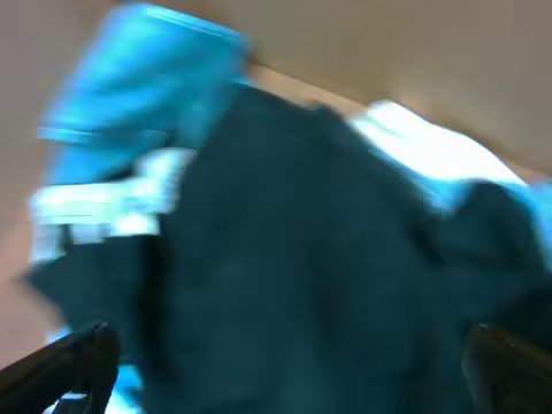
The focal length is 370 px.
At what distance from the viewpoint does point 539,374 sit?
0.217 ft

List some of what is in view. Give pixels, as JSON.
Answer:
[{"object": "black garment", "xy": [270, 265]}]

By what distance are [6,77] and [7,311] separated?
10.99 inches

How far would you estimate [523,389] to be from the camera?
0.235 feet

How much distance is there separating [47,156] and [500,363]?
56.7cm

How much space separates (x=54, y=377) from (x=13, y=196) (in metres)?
0.515

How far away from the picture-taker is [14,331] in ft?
1.509

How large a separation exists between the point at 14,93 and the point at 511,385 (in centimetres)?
53.3

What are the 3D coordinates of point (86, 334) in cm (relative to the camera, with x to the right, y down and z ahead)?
(-4.2, 2.9, 8.5)

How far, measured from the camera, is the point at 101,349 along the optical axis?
9.1cm

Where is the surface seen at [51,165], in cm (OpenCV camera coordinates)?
(-30.5, -5.7, 51.6)

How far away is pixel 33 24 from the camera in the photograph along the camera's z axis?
424 millimetres

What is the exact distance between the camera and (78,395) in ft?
0.275

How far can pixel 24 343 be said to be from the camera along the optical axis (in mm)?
451

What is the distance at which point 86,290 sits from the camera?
1.038ft
